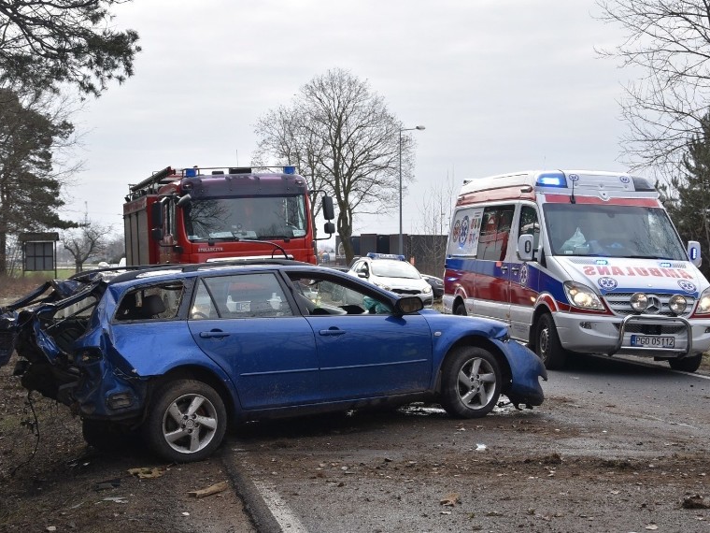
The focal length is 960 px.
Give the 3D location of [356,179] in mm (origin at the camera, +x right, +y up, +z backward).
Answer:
(87, 5453, -59875)

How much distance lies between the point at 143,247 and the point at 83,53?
586cm

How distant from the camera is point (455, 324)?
8.56m

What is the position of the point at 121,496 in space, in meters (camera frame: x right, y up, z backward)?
(-1.48, -1.46, -6.09)

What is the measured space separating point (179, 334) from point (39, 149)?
36.3m

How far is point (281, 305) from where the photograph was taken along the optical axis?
7.89 meters

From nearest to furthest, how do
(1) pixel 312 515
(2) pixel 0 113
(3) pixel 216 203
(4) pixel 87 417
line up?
(1) pixel 312 515
(4) pixel 87 417
(3) pixel 216 203
(2) pixel 0 113

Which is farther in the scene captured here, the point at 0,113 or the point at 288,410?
the point at 0,113

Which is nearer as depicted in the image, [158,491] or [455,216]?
[158,491]

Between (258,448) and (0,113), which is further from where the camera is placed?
(0,113)

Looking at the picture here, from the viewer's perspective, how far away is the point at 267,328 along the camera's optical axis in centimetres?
763

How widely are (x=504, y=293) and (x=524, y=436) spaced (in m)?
7.05

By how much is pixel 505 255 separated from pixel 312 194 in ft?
14.9

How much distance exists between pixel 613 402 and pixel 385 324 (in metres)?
3.30

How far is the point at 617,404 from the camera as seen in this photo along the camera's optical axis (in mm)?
10037

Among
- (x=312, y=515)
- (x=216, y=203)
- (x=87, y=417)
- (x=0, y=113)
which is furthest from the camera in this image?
(x=0, y=113)

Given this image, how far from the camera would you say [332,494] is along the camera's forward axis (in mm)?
6008

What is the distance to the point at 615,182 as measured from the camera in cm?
1392

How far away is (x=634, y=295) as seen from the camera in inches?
490

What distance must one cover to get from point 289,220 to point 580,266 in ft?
18.6

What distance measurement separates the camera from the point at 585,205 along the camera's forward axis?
538 inches

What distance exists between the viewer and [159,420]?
22.9 ft

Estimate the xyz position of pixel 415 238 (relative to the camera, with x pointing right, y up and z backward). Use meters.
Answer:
(4.12, 1.88, -65.57)
